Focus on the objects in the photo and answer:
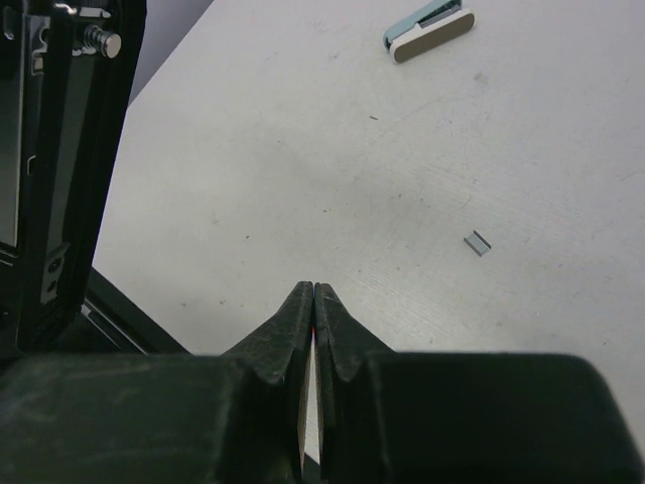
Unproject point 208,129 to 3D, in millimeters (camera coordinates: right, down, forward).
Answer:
(-159, -157, 559)

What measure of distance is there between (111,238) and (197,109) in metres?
0.221

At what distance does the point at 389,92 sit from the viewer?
1.595 feet

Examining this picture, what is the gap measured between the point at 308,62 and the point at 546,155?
330 mm

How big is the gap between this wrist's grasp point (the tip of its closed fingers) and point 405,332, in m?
0.250

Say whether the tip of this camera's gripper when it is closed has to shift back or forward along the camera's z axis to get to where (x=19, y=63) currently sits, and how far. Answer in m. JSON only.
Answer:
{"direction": "back", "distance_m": 0.042}

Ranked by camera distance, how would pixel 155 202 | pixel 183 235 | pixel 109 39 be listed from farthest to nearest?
pixel 155 202
pixel 183 235
pixel 109 39

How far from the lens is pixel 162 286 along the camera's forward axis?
0.483 metres

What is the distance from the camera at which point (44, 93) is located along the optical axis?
109 millimetres

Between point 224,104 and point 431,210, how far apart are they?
0.340 metres

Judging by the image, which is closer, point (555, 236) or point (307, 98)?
point (555, 236)

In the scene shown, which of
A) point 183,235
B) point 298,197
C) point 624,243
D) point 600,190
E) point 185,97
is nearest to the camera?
point 624,243

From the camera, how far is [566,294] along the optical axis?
1.131 feet

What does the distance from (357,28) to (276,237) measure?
12.49 inches

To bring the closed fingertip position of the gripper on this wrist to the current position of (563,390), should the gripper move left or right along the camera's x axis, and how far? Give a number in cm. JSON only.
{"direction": "right", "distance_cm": 2.3}

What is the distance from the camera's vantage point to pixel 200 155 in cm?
54.5

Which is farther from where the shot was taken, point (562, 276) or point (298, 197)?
point (298, 197)

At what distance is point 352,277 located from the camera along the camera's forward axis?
1.351 feet

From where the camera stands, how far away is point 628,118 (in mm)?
386

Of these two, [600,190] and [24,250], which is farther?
[600,190]

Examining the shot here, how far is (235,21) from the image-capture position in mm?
633

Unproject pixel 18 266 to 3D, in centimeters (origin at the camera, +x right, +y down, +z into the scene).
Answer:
(-10.6, 0.9, 13.7)

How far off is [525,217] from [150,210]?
0.456 metres

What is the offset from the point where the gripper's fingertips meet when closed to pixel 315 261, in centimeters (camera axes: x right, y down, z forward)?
(-0.2, 0.4, 28.2)

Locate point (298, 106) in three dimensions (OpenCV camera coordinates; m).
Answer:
(-0.029, -0.177, 0.523)

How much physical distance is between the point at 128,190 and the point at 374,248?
14.62 inches

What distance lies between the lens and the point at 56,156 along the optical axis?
120mm
